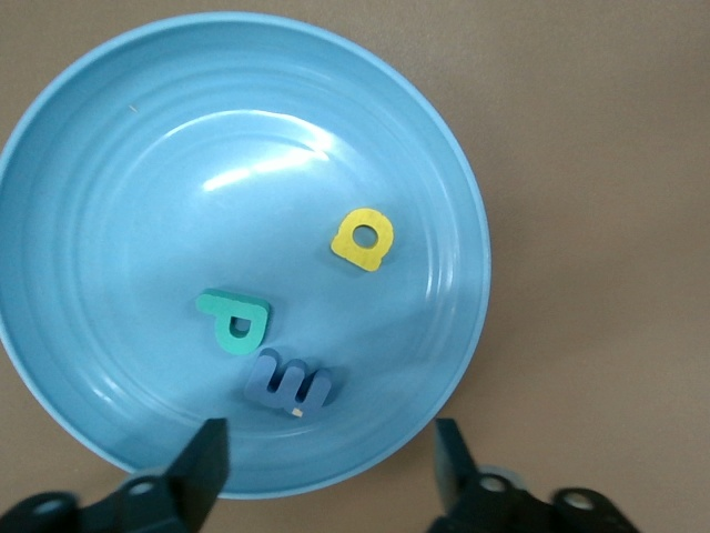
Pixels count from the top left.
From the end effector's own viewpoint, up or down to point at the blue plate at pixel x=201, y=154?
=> up
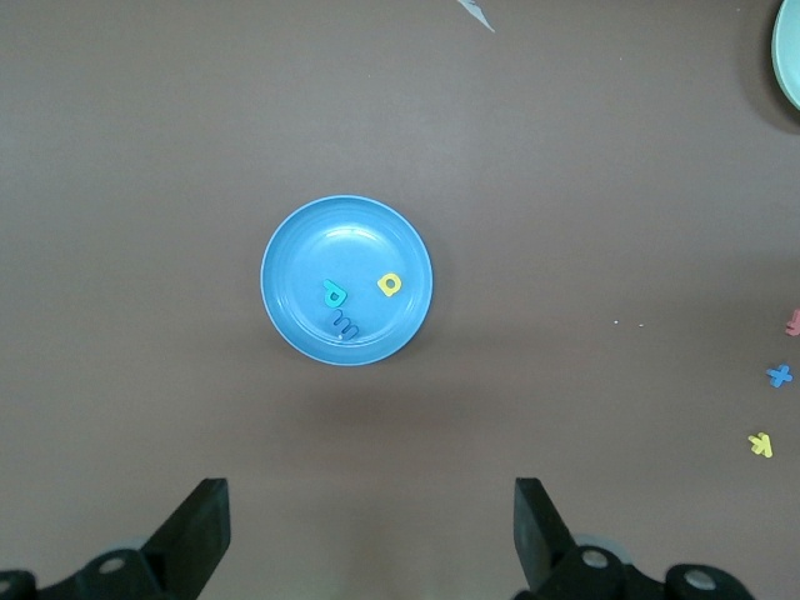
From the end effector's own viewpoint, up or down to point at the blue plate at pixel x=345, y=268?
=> up
